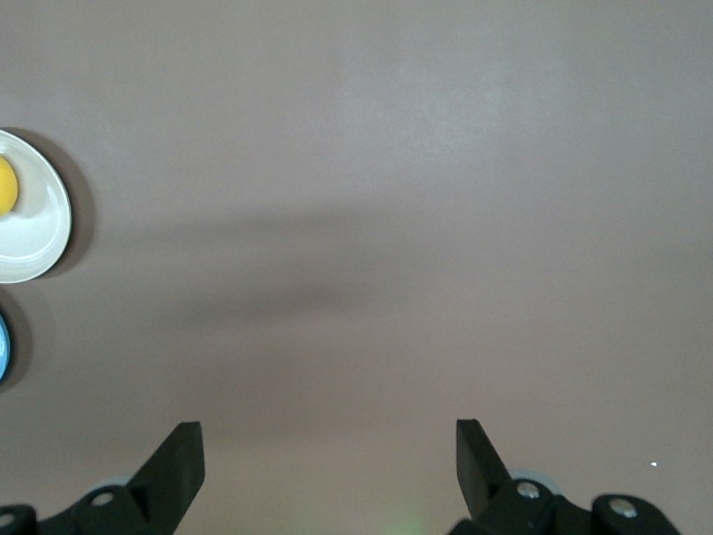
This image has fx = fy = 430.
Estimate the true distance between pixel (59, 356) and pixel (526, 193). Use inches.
Estimated: 27.0 inches.
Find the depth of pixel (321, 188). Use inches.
It's roughly 21.7 inches from the lens.
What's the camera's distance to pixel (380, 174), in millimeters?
Roughly 545 millimeters.
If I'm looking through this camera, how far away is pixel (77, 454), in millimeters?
It's roughly 654 millimeters from the lens.
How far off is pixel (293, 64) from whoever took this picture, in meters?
0.517 meters from the camera.
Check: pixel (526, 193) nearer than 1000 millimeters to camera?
yes
